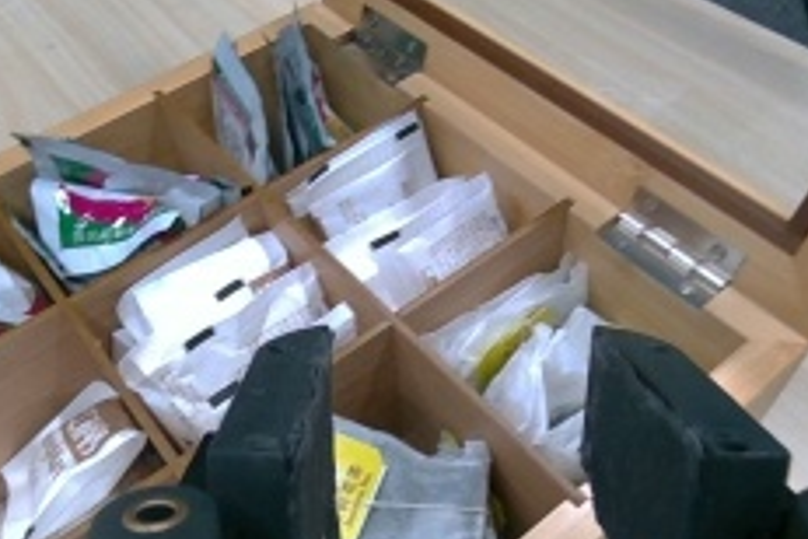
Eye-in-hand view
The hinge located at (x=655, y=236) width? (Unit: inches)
0.7 in
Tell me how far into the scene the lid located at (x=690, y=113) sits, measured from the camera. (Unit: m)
0.372 m
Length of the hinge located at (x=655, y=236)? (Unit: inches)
1.5 in
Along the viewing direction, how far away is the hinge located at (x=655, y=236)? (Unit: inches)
8.9 in
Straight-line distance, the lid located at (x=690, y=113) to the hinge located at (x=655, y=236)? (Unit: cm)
17.8 cm
